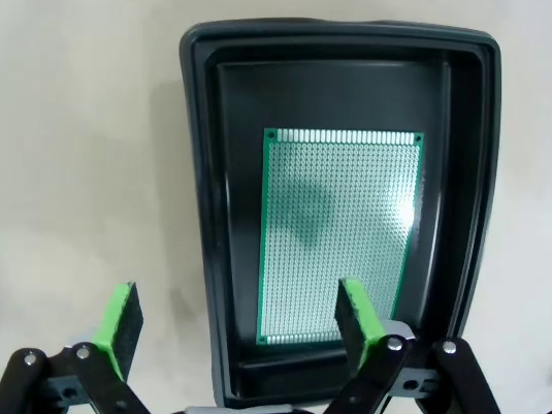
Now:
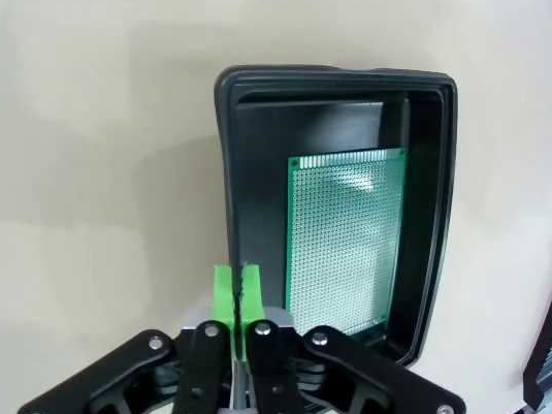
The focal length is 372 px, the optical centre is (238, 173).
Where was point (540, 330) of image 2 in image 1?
out of view
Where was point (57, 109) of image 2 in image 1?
[37, 56]
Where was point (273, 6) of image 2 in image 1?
out of view
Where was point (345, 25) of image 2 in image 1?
out of view
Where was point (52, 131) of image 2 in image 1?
[33, 79]
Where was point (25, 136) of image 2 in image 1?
[7, 86]
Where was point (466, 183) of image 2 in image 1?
[507, 141]
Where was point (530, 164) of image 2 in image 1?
out of view
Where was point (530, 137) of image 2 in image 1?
out of view
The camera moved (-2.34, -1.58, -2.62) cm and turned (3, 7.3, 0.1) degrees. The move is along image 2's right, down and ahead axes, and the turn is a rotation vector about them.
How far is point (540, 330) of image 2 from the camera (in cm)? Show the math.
Match in image 1: out of view, so can't triangulate
Depth ≈ 29.0 cm
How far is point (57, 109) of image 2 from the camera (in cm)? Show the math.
Match in image 1: (37, 56)
Lens distortion: too large to triangulate
Depth ≈ 16.7 cm
